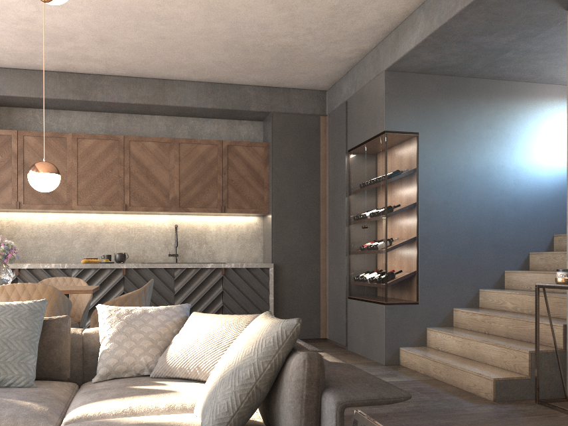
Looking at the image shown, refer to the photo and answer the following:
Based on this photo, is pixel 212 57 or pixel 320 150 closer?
pixel 212 57

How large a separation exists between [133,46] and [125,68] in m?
0.70

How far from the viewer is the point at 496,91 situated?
5.88 meters

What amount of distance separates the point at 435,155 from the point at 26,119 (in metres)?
4.62

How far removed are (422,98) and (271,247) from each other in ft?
8.03

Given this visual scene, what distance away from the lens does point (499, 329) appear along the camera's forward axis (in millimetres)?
4855

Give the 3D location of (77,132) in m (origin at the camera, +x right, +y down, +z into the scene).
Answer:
(-2.43, -0.94, 7.02)

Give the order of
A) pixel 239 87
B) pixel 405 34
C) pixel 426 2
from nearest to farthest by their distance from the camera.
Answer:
pixel 426 2 → pixel 405 34 → pixel 239 87

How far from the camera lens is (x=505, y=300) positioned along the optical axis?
526 centimetres

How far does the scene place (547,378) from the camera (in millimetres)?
4077

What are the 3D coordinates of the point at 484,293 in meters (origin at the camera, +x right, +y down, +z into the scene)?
(1.93, 0.77, 5.58)

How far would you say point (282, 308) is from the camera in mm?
6914

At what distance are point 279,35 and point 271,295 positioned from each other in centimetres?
288

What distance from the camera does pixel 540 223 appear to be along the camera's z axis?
5.89 meters

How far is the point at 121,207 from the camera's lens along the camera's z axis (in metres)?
6.72

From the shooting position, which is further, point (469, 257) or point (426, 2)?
point (469, 257)

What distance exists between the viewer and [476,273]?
5676 mm

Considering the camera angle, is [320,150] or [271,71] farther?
[320,150]

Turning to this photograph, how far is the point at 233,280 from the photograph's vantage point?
266 inches

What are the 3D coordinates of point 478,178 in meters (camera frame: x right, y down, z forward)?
(1.89, -0.33, 5.76)

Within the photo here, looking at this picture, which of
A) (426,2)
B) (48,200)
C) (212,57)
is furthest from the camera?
(48,200)

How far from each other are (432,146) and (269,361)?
423 centimetres

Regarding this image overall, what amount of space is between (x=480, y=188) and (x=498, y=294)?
3.49 ft
